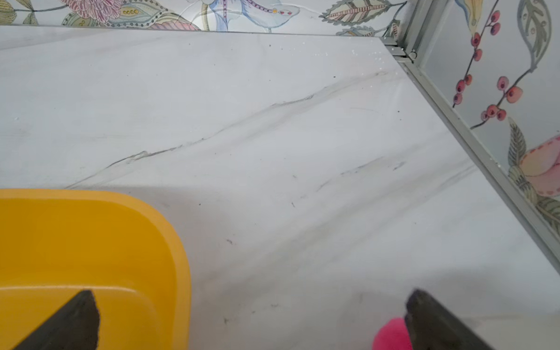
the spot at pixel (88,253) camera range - 16.1 centimetres
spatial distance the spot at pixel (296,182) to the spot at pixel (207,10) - 31.2 centimetres
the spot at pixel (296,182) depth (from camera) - 25.3 centimetres
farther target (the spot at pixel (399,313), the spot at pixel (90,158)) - The spot at pixel (90,158)
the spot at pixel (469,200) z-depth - 26.7 centimetres
